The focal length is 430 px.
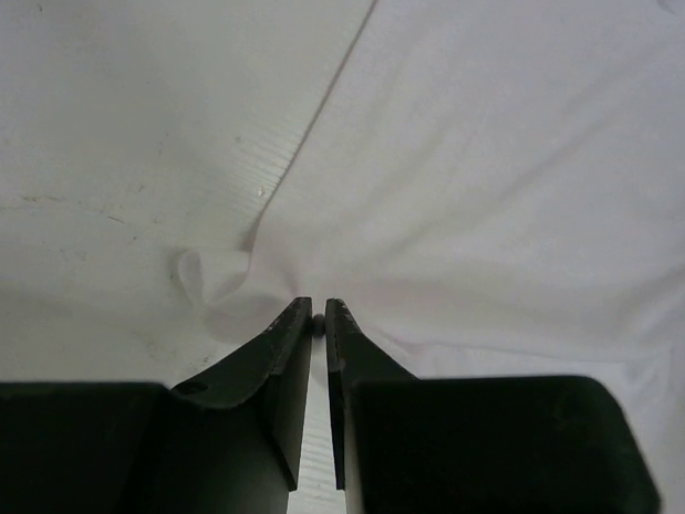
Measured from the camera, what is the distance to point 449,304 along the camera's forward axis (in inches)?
9.38

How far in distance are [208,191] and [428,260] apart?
0.118 meters

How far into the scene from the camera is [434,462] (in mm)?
30

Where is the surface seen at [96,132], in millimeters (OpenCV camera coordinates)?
(-98, -50, 168)

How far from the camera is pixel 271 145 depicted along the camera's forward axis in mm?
196

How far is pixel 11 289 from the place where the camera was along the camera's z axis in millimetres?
160

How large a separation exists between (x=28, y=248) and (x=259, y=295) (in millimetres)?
92

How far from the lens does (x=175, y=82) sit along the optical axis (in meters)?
0.178

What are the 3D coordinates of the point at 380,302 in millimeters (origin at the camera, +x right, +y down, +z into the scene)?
(19, 23, 221)

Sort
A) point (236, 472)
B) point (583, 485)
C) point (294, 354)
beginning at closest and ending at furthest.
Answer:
point (583, 485), point (236, 472), point (294, 354)

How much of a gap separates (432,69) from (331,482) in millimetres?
219

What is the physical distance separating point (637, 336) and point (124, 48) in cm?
35.0

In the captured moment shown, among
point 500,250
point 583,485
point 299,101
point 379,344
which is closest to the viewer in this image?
point 583,485

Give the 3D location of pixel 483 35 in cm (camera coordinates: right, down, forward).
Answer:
(7.7, -12.1, 23.7)

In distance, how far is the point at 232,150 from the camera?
0.620ft

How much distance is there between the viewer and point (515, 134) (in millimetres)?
249

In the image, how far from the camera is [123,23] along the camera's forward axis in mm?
170

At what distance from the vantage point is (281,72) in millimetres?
195

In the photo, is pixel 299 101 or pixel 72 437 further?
pixel 299 101

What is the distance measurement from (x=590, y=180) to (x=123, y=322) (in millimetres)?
277

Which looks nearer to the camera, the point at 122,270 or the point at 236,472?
the point at 236,472

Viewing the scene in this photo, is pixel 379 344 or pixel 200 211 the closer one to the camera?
pixel 200 211
